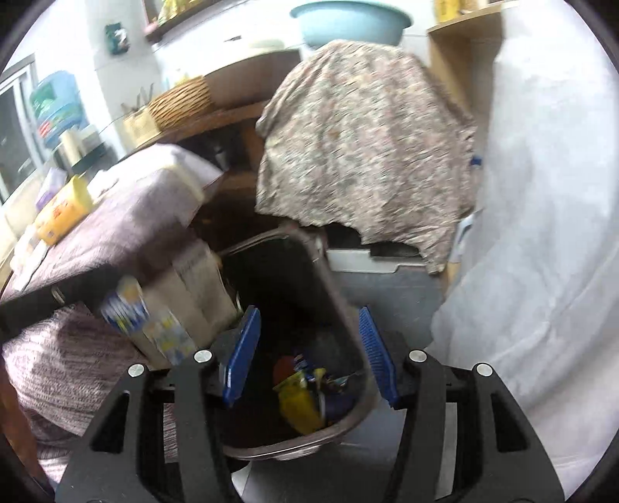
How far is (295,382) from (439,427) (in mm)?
416

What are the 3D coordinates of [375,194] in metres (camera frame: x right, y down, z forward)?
(0.169, -0.143, 0.589)

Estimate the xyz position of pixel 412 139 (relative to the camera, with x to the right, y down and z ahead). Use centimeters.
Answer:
(24.4, -26.3, 48.5)

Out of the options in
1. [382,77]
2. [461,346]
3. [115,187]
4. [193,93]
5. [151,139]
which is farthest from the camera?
[151,139]

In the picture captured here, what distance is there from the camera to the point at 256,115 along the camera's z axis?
20.94 inches

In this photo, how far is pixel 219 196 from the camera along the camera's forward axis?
32.72 inches

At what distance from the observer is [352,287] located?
89.3cm

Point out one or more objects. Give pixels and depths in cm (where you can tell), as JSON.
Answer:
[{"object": "yellow packet", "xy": [64, 211]}, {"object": "yellow wrapper", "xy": [300, 402], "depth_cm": 36.6}]

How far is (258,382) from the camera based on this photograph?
16.20 inches

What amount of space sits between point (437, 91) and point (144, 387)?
2.180 ft

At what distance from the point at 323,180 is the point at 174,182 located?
0.415 m

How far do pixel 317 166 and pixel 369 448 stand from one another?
76.8cm

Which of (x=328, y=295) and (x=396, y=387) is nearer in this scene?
(x=396, y=387)

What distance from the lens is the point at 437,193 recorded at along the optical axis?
0.560 meters

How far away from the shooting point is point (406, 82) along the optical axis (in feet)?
1.318

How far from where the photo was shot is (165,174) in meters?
0.266

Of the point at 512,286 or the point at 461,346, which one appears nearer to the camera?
the point at 512,286

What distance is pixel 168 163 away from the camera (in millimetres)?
288
